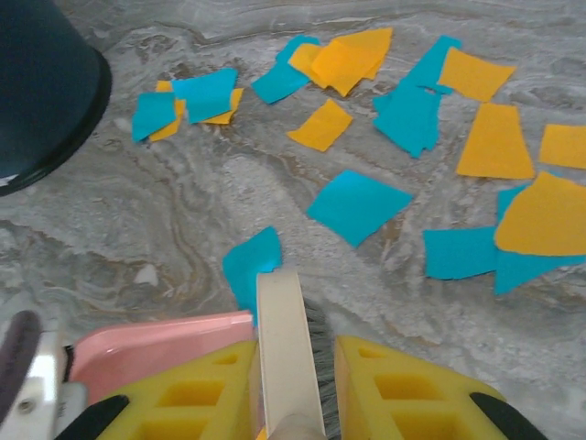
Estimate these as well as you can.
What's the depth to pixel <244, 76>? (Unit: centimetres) roughly 37.4 centimetres
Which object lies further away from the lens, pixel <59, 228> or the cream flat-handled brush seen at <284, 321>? pixel <59, 228>
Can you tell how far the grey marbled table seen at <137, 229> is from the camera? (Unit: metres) roughly 0.315 metres
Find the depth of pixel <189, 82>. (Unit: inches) roughly 14.9 inches
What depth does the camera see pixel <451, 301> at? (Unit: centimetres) roughly 24.0 centimetres
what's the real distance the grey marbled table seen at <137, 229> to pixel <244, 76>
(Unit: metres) roughly 0.190 metres
